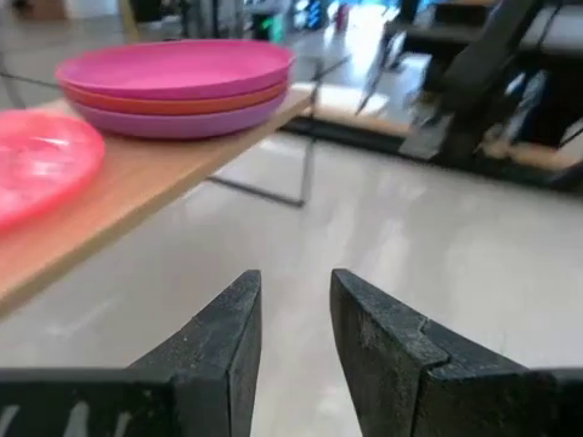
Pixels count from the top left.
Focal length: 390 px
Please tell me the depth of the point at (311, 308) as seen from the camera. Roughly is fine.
approx. 37 centimeters
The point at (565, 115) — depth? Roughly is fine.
approx. 86 centimeters
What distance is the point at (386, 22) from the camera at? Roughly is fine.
approx. 96 centimeters
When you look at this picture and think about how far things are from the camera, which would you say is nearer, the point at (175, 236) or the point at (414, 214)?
the point at (175, 236)
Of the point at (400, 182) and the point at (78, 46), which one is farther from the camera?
the point at (78, 46)
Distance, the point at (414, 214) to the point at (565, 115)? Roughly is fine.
approx. 57 centimeters
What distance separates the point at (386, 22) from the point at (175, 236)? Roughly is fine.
approx. 79 centimeters
